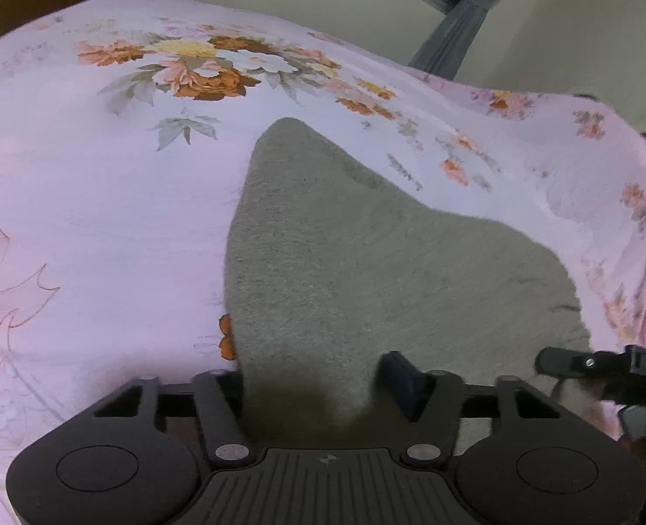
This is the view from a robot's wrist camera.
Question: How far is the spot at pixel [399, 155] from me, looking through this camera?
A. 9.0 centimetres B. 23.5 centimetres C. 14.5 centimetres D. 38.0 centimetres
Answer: D

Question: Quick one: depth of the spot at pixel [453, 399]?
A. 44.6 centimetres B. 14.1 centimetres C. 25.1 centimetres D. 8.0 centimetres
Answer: D

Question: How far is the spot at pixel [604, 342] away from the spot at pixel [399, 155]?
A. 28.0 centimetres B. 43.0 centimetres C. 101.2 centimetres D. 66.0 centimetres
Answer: B

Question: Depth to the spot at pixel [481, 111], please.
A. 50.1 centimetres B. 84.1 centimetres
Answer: B

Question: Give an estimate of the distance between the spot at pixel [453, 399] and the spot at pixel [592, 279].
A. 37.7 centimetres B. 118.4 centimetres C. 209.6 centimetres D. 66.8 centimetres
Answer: D

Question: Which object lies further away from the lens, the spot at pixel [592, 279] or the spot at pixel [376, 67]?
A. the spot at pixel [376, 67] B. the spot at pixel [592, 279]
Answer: A

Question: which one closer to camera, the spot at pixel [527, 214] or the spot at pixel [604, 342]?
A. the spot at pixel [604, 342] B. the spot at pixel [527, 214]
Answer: A

